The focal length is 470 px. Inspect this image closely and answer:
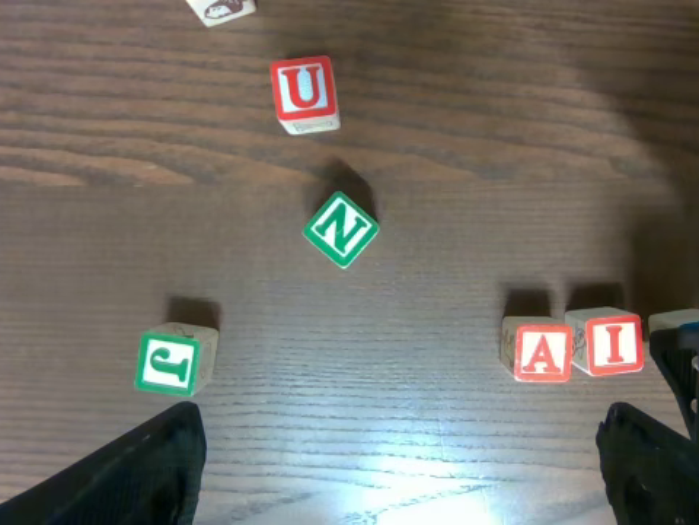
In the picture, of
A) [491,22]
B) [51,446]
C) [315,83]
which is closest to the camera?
[315,83]

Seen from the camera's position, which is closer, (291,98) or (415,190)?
(291,98)

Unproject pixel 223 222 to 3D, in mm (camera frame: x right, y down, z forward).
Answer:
(-70, -23, 277)

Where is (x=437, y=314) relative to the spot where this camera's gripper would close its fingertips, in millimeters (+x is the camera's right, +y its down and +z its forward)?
(43, -4, 177)

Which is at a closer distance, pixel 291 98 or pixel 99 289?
pixel 291 98

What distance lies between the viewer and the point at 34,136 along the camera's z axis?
28.1cm

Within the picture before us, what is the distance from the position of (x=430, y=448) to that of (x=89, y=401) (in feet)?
0.652

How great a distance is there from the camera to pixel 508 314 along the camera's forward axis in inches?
10.61

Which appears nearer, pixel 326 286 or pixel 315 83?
pixel 315 83

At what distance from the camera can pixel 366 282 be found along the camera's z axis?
274mm

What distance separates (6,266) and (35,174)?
0.178ft

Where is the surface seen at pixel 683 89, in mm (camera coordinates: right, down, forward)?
(196, -102, 257)

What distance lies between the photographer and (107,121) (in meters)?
0.279

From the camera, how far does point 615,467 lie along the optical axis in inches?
3.21

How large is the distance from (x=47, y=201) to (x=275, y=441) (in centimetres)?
18.7

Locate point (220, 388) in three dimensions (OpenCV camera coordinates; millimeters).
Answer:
(-73, 73, 281)

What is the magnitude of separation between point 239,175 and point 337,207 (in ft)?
0.223

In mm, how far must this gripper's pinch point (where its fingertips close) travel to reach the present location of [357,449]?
199

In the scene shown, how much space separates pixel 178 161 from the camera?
0.277 metres

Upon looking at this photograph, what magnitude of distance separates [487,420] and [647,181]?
0.558 feet

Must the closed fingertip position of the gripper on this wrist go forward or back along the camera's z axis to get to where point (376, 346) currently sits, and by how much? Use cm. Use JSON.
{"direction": "forward", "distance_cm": 18.0}

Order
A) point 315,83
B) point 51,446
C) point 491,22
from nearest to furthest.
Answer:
point 315,83 → point 491,22 → point 51,446

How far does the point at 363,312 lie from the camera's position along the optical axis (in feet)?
0.901

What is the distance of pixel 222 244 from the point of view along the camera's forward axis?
0.278 m

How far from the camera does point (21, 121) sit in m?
0.281

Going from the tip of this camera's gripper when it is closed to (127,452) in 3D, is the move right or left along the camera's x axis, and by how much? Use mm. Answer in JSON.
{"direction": "left", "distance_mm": 43}

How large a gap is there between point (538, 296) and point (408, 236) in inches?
3.30
